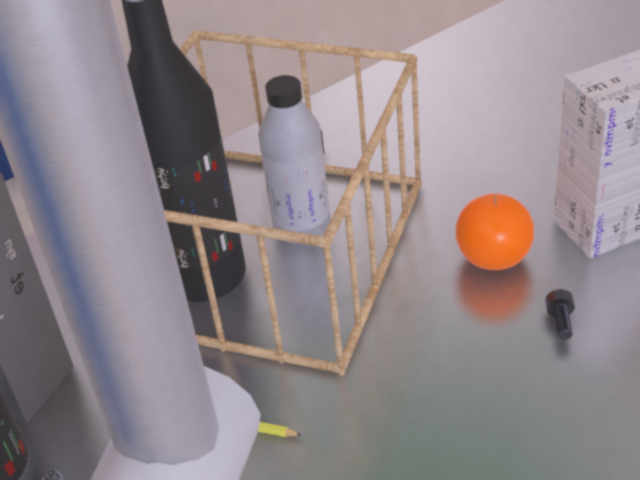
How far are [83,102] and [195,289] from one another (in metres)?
0.504

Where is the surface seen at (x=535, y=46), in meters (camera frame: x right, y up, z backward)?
(0.236, 0.212, -1.185)

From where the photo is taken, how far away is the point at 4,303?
0.798 meters

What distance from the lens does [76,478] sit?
2.685 feet

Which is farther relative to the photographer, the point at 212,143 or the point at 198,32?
the point at 198,32

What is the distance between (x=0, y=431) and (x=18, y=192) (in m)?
1.751

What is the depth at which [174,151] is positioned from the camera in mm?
832

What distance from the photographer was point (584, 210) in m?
0.918

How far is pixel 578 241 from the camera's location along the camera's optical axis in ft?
3.107

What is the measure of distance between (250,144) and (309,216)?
16.6 centimetres

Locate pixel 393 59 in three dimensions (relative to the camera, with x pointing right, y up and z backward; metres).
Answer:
(0.064, 0.156, -0.936)

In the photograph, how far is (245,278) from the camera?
96.0cm

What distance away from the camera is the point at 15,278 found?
80.3 cm

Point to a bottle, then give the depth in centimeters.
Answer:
(293, 160), 92.3 centimeters

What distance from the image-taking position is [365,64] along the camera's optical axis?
270.6 centimetres

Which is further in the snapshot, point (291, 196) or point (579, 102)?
point (291, 196)

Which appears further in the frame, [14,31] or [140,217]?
[140,217]

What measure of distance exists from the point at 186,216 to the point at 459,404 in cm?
25.4
